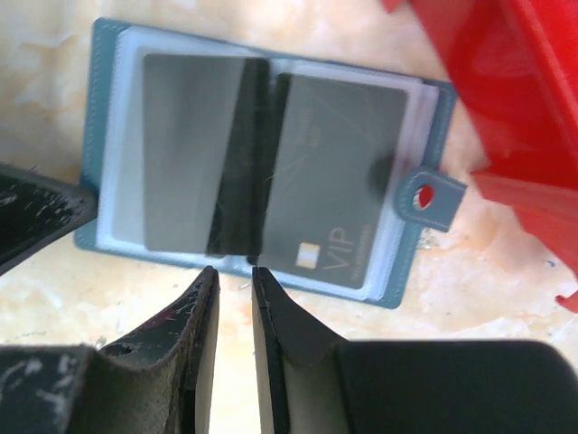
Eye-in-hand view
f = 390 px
Question: The red plastic bin near (550,136): how far in front of the fingers, along the direction the hand points, in inches?
Answer: 0.5 in or so.

Question: The dark card marked VIP near (333,181): how far in front of the fingers, along the direction the hand points, in inches?
Answer: 1.5 in or so.

Question: For the red plastic bin near (550,136), what's the left/right correction for the gripper, in inches?
Answer: About 3.7 in to the right, I think.

Question: The dark card marked VIP near (333,181) sideways from the fingers: how far, in inches?
Answer: About 1.6 in to the right.

